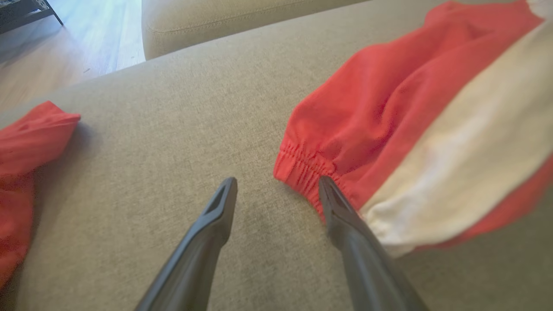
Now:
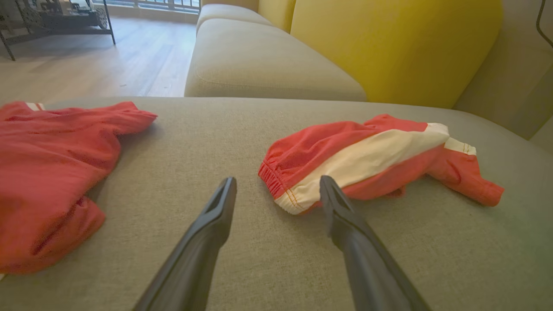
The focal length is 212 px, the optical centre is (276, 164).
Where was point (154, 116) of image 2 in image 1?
[74, 120]
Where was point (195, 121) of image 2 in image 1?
[148, 103]
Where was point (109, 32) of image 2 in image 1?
[51, 11]
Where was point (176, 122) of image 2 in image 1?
[119, 114]
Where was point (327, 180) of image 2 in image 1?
on the gripper
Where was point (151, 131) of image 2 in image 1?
[83, 144]
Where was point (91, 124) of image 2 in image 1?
out of view
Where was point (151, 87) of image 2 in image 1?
[117, 62]
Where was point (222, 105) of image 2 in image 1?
[186, 61]
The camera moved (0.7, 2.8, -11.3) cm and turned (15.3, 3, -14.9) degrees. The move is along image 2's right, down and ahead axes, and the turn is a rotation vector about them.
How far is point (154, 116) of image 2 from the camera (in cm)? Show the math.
Same point in image 1: (74, 120)
Lens distortion: too large to triangulate
Estimated depth ~ 25.6 cm
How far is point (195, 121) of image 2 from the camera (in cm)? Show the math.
Same point in image 1: (148, 103)
Lens distortion: small
Corrected for the turn = (148, 103) rotated by (-15.3, -3, 14.9) degrees = (153, 129)
Disparity in x = 153 - 195 = -42 px
Pixels from centre = 153 - 276 = -123 px
Depth = (focal length * move right - pixels from centre * move ahead) / disparity = (212 * 0.7 - (-123) * (-11.3)) / (-42) = (148.4 - 1389.9) / (-42) = -1241.5 / (-42) = 29.6 cm
